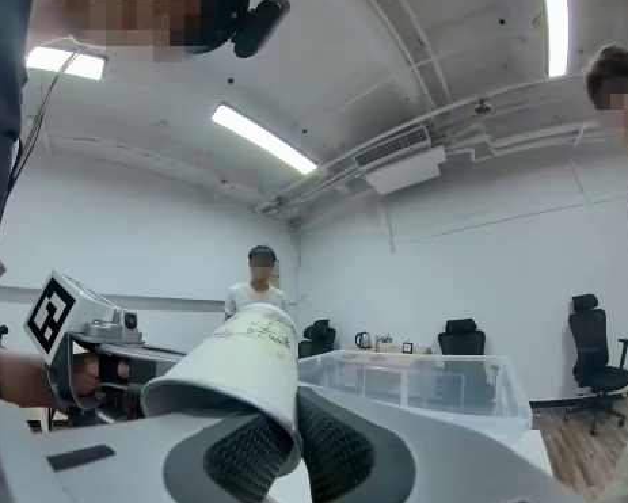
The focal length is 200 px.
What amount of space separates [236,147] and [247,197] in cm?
84.8

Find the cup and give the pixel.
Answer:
(229,369)

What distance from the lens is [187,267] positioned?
2.219m

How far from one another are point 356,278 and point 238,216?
6.655ft

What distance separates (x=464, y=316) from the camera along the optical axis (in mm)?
2073

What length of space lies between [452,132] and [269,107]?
2.049 m

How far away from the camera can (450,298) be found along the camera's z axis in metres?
2.227

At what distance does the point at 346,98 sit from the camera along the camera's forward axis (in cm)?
206.4

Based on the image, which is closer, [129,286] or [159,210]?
[129,286]

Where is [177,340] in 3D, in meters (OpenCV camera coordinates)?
(-1.569, 0.987, 1.913)

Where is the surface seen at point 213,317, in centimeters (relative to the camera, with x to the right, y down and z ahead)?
(-128.6, 82.9, 235.3)

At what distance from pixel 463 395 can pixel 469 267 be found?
2.247 m

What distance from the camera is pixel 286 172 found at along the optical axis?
299.7cm

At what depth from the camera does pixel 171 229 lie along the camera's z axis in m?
2.160

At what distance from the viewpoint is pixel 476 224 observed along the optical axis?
2.223 meters

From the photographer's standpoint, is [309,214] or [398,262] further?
[309,214]

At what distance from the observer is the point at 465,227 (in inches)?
90.76
